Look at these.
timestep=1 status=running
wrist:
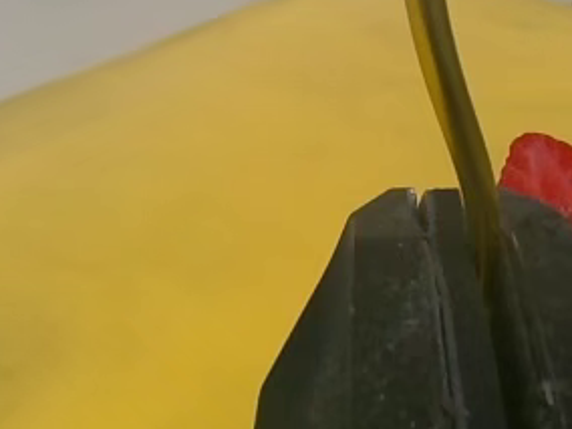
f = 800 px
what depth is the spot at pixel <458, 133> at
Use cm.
7.6 centimeters
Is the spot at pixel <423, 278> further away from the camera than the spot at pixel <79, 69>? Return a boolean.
False
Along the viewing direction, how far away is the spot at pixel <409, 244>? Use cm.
7.1 centimeters
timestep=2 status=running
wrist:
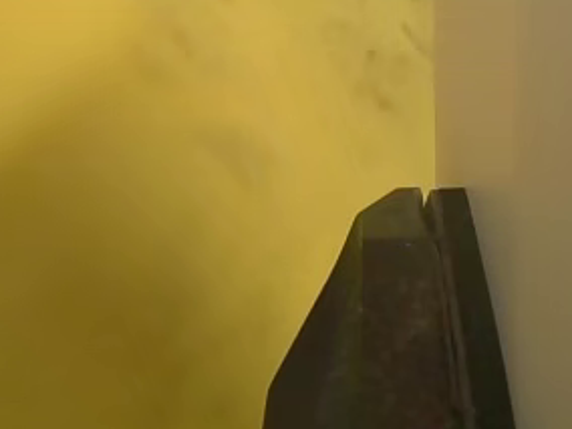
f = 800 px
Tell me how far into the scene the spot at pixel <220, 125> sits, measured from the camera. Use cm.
18.1 centimeters
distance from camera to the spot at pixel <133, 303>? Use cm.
14.1 centimeters
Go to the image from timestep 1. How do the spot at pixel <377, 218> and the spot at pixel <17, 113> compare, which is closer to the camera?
The spot at pixel <377, 218>
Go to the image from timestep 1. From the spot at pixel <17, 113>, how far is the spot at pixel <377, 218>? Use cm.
27.8 centimeters
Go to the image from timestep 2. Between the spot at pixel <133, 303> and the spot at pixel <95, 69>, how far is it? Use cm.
5.2 centimeters
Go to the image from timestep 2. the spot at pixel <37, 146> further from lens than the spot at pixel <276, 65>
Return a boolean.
False
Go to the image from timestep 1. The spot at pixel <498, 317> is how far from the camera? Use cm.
6.8 centimeters
